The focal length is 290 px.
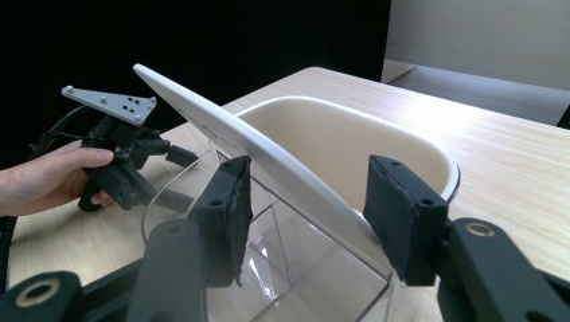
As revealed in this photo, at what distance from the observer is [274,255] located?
26.8cm

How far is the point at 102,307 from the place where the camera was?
0.061 meters

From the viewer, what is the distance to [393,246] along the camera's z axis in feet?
0.278

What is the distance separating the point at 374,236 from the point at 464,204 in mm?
257

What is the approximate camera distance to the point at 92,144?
31.1cm

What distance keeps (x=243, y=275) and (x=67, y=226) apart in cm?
25.8

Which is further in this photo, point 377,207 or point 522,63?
point 522,63

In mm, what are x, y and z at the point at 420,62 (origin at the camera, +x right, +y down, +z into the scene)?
(785, -571, 1684)

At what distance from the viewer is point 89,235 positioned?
1.147 feet

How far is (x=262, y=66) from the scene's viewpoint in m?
1.088

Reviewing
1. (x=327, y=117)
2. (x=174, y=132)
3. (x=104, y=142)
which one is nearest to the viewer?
(x=327, y=117)

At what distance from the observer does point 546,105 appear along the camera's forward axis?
122.6 centimetres

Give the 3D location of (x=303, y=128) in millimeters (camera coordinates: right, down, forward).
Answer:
(16, -27, 246)

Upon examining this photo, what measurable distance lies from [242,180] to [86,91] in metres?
0.280

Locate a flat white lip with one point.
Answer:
(203, 113)

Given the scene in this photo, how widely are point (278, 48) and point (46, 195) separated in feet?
3.078

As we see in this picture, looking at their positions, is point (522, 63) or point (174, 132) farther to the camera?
point (522, 63)

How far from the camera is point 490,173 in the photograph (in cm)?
32.9
